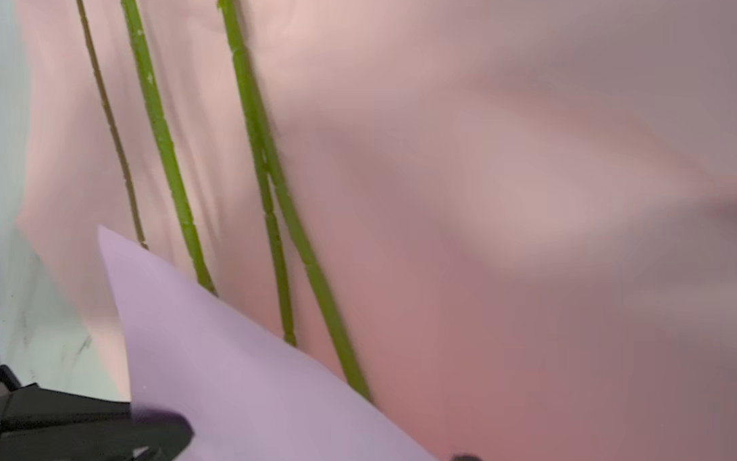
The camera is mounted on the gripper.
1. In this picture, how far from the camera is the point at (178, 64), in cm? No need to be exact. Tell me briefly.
23 cm or so.
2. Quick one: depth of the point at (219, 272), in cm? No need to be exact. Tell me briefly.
Roughly 23 cm from the viewpoint.
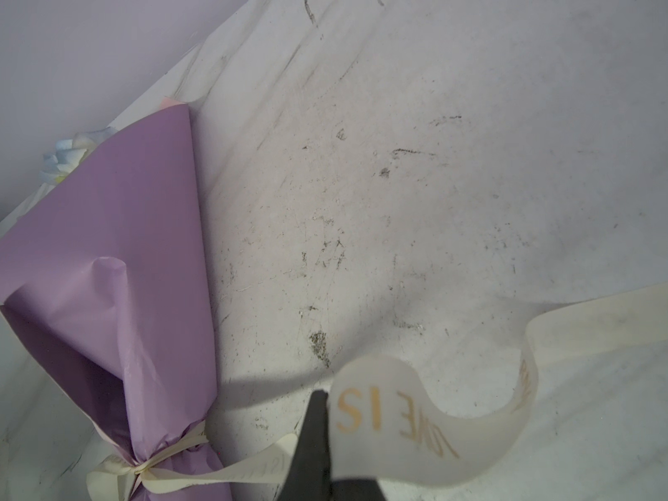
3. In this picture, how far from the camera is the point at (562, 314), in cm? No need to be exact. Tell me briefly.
17 cm or so.
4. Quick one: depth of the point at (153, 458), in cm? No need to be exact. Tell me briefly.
Roughly 21 cm from the viewpoint.
